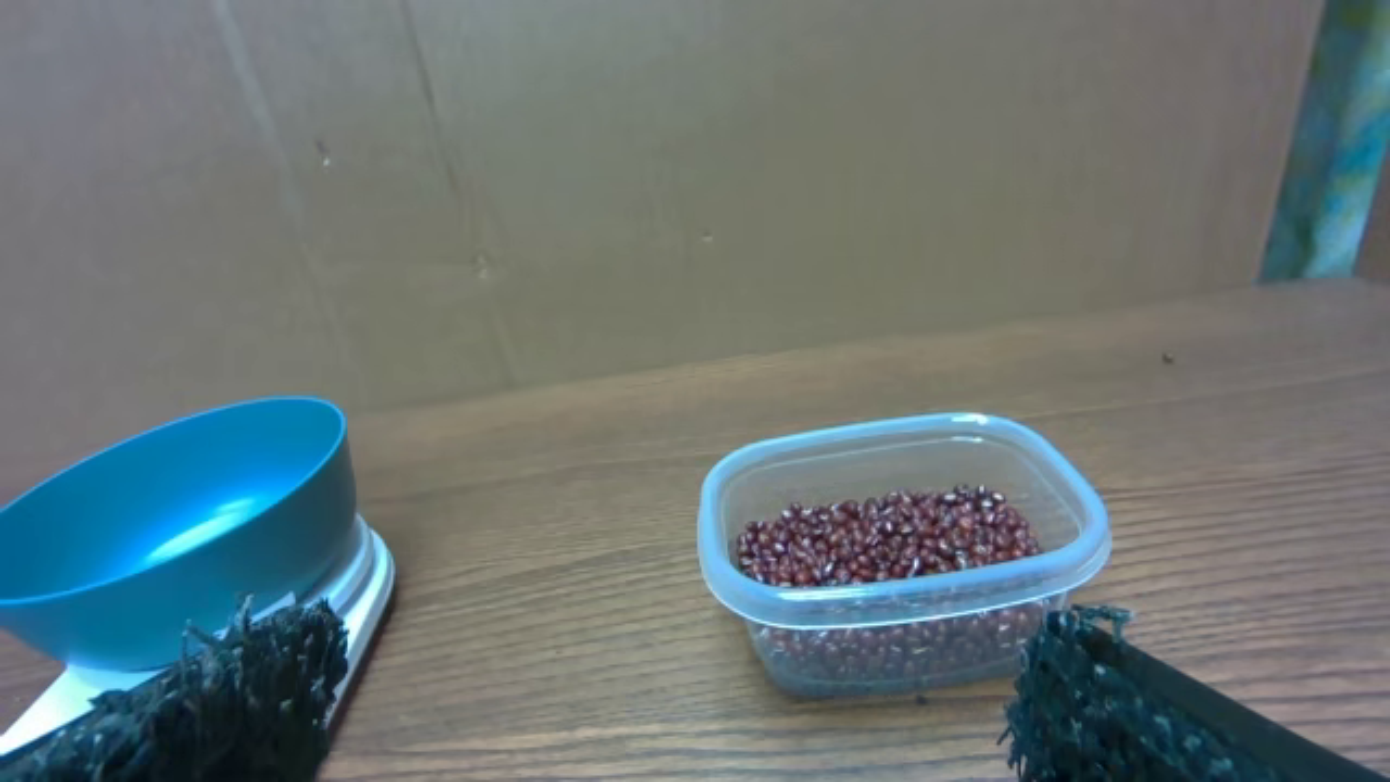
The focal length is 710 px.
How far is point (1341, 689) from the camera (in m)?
0.267
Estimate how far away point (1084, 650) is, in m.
0.082
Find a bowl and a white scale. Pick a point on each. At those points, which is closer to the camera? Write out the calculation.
Bowl: pixel (928, 631), depth ~ 26.3 cm
White scale: pixel (359, 585), depth ~ 37.0 cm
Compare the depths: 26.3 < 37.0
Closer: bowl
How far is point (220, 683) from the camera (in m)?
0.071
